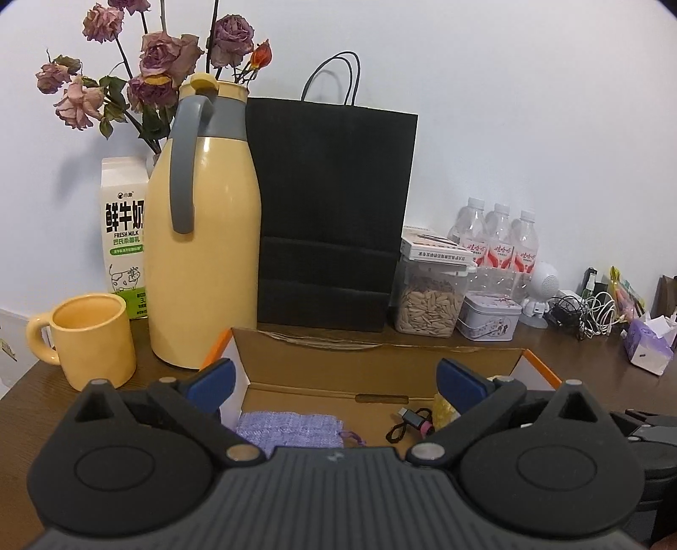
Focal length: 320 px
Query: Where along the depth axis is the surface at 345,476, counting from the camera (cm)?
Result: 5.2 cm
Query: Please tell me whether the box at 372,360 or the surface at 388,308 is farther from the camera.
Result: the surface at 388,308
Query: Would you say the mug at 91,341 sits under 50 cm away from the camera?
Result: yes
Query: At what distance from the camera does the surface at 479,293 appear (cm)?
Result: 52.8 cm
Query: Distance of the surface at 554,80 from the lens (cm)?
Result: 46.3 cm
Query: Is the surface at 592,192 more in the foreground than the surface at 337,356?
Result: no
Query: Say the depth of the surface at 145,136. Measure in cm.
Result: 35.7 cm
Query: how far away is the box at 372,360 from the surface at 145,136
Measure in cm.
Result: 42.5 cm
